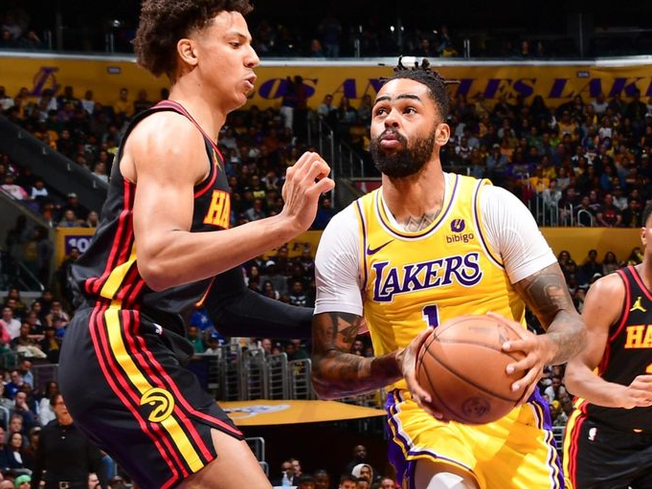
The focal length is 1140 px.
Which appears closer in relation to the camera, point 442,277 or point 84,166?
point 442,277

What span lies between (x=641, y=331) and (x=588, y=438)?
2.23 feet

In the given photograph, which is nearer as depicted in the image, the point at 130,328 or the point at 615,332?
the point at 130,328

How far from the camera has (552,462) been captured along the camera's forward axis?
4.54 m

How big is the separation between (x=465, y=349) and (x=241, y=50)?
1439mm

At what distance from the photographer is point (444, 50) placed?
27.4m

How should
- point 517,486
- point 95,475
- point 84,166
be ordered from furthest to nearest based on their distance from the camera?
point 84,166 → point 95,475 → point 517,486

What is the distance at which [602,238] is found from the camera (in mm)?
21698

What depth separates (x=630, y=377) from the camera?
6.42m

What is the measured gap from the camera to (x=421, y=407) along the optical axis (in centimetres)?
389

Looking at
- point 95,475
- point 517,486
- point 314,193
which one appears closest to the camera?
point 314,193

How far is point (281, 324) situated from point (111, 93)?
2134cm

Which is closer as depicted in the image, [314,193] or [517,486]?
[314,193]

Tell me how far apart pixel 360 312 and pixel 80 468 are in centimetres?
531

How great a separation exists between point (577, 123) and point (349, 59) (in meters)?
5.53

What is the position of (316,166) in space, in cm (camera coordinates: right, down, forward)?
(-3, -25, 373)

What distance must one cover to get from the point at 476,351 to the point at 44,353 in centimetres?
1245

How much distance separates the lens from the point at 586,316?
6.43 m

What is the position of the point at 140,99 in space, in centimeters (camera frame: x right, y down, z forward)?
(-401, -314, 2456)

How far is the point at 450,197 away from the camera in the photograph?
478 cm

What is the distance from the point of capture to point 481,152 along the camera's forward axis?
79.5 ft

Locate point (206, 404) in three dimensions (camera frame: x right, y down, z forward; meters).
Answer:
(-0.41, 0.54, 3.87)

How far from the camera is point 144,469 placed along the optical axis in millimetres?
3813
